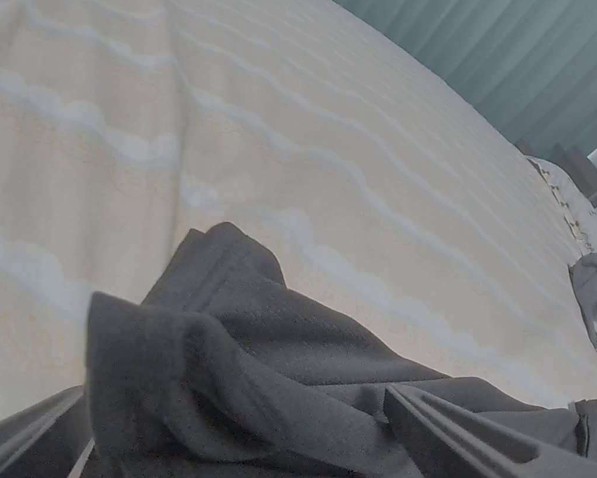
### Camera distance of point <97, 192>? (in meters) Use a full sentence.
Point <97, 192> lies at roughly 0.103 meters from the camera.

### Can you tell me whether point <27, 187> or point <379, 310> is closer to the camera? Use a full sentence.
Between point <27, 187> and point <379, 310>, the one more in the foreground is point <27, 187>.

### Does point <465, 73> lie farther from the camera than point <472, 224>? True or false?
true

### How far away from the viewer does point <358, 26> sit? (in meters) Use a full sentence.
From where the picture was taken, point <358, 26> is about 0.768 meters away.

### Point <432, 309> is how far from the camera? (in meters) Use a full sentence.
Relative to the camera, point <432, 309> sits at a depth of 0.183 meters.

